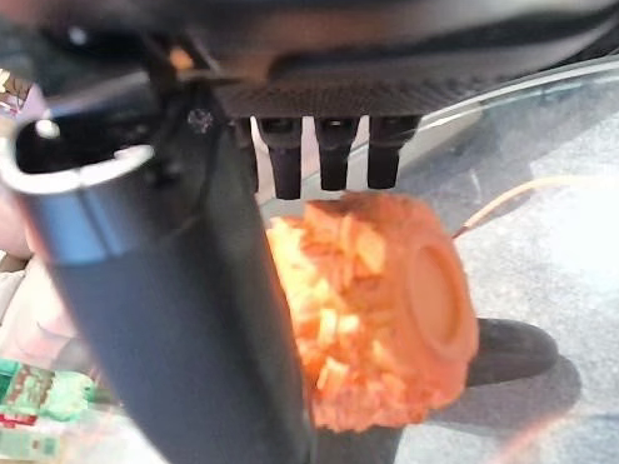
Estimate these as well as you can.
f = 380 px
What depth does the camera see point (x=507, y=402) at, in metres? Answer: Around 0.163 metres.
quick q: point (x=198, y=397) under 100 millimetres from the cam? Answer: yes
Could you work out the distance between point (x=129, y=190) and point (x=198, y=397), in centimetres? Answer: Looks like 3.7 centimetres.
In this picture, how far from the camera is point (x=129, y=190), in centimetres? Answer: I'd say 4.5 centimetres.
